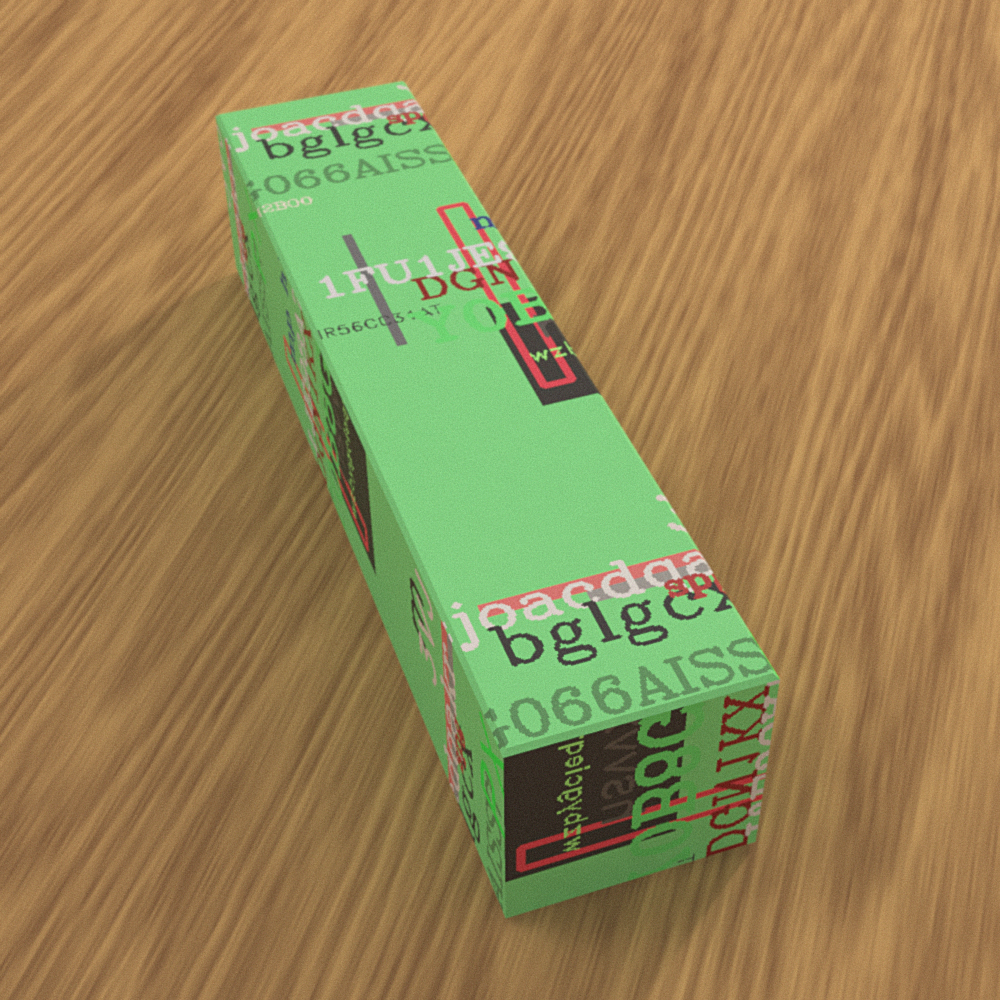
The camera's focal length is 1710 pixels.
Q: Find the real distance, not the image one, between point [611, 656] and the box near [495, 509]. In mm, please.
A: About 35 mm
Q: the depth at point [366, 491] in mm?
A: About 285 mm
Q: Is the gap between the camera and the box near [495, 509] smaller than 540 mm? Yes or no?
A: Yes
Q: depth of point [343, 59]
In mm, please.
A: About 453 mm
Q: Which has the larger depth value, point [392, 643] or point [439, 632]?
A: Point [392, 643]
